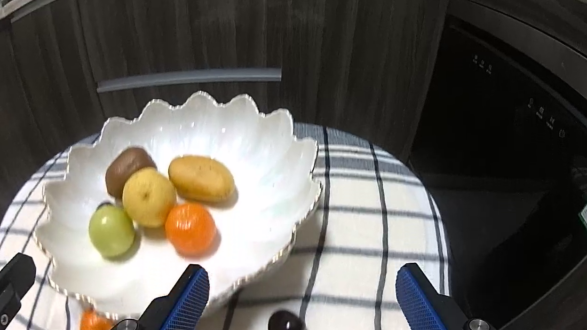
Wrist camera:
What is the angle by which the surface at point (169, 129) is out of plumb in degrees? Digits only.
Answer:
42
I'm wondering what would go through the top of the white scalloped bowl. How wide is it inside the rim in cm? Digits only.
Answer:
26.7
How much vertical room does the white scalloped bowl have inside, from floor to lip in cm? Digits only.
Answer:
6.2
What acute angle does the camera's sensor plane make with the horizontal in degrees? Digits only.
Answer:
51
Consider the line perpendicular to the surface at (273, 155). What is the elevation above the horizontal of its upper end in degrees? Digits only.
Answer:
38
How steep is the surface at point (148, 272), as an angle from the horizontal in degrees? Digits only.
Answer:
2
